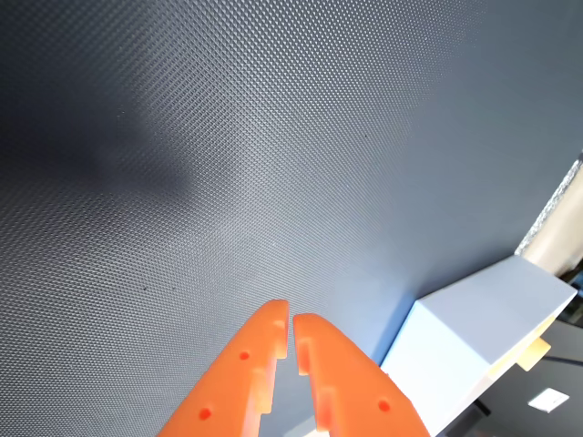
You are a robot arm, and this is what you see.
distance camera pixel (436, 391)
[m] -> 0.365 m
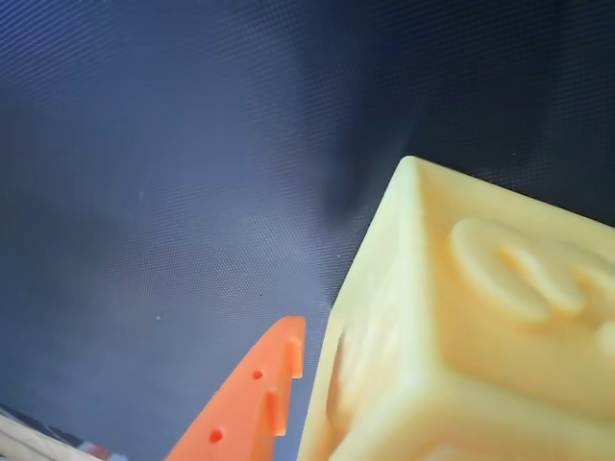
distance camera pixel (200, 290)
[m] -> 0.178 m
